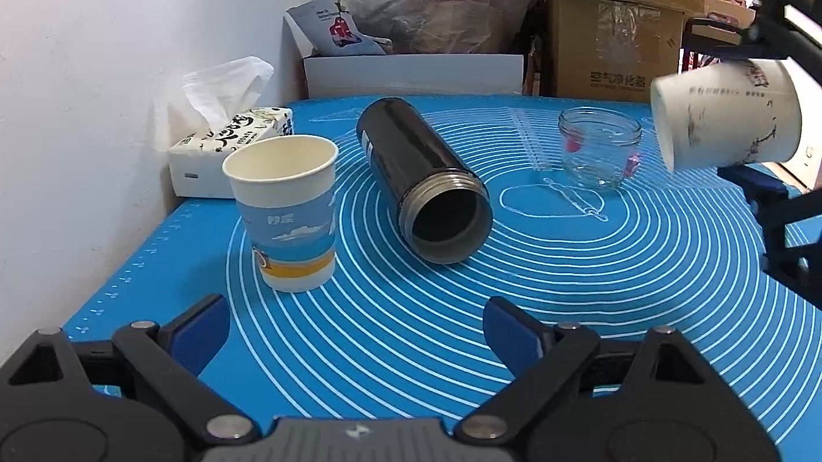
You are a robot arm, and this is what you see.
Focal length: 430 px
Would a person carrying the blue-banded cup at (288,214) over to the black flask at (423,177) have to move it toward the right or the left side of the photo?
Right.
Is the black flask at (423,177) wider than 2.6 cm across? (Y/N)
Y.
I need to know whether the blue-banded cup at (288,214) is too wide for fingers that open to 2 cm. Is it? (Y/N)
Y.
